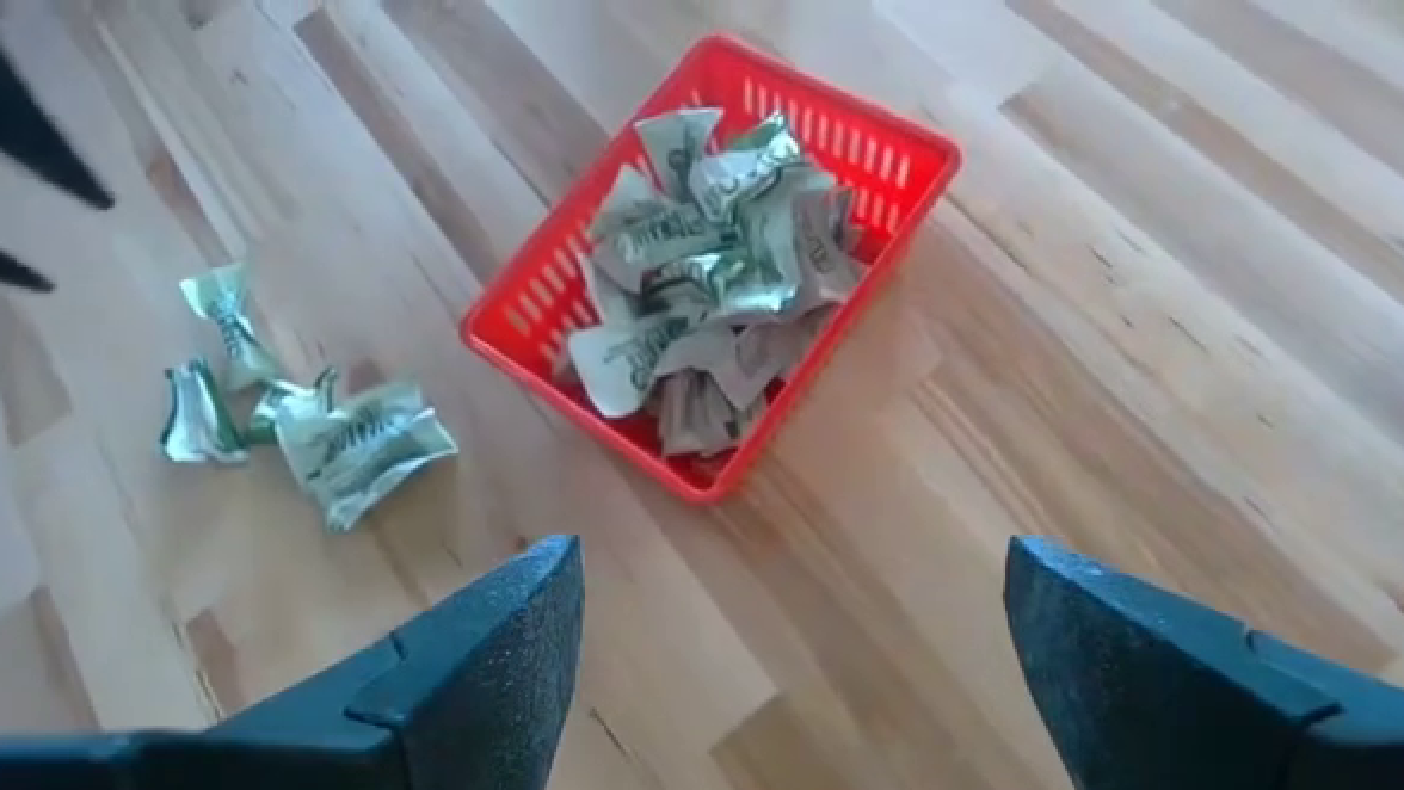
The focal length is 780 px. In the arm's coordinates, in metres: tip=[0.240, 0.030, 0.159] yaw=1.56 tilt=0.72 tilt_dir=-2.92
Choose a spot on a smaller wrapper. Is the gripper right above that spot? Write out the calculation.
Smaller wrapper: at (201, 440)
Going straight down, the gripper lands at: (863, 646)
Gap right in the picture ≈ -0.272 m
Gap up in the picture ≈ 0.085 m
Picture right, in the arm's axes = (cos(yaw), sin(yaw)) = (cos(1.56), sin(1.56)) = (0.011, 1.000)
Picture up, in the arm's axes = (-sin(yaw), cos(yaw)) = (-1.000, 0.011)
Move = gap right × picture right + gap up × picture up = -0.272 × (0.011, 1.000) + 0.085 × (-1.000, 0.011) = (-0.088, -0.271) m
Target = tip + move = (0.240, 0.030) + (-0.088, -0.271) = (0.152, -0.241) m
Length of the move = √((-0.088)² + (-0.271)²) = 0.285 m
Lined up (within 0.02 m)? 0.285 ≥ 0.02, so no
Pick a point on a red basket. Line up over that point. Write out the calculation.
Red basket: at (887, 156)
Going straight down, the gripper lands at: (863, 646)
Gap right in the picture ≈ 0.019 m
Gap up in the picture ≈ 0.171 m
Picture right, in the arm's axes = (cos(yaw), sin(yaw)) = (cos(1.56), sin(1.56)) = (0.011, 1.000)
Picture up, in the arm's axes = (-sin(yaw), cos(yaw)) = (-1.000, 0.011)
Move = gap right × picture right + gap up × picture up = 0.019 × (0.011, 1.000) + 0.171 × (-1.000, 0.011) = (-0.171, 0.021) m
Target = tip + move = (0.240, 0.030) + (-0.171, 0.021) = (0.069, 0.051) m
Length of the move = √((-0.171)² + 0.021²) = 0.172 m
Lined up before the move (within 0.02 m)? 0.172 ≥ 0.02, so no
